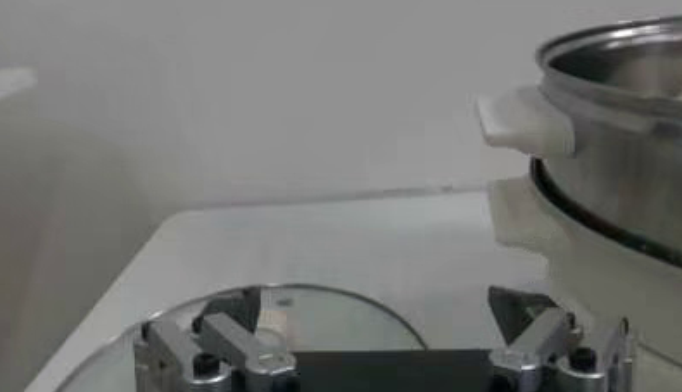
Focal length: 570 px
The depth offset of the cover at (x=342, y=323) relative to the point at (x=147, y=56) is -7.4 inches.
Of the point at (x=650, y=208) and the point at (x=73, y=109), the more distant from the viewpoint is the point at (x=73, y=109).
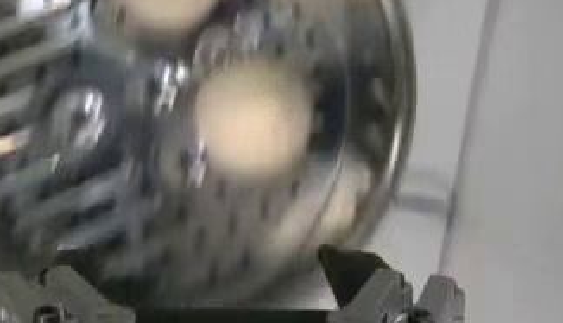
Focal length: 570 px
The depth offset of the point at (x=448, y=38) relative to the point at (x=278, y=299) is 11.4 inches.
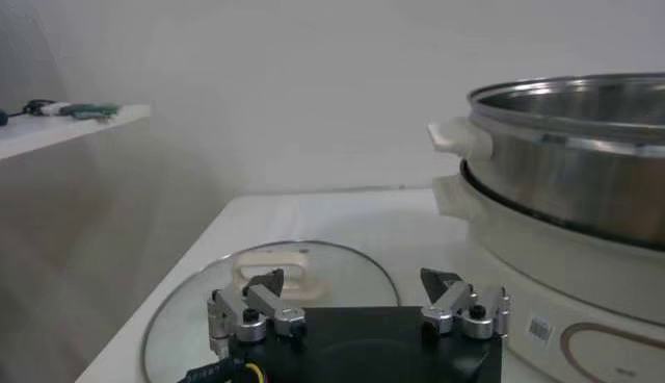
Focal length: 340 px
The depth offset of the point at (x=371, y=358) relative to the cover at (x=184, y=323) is -9.7 inches.
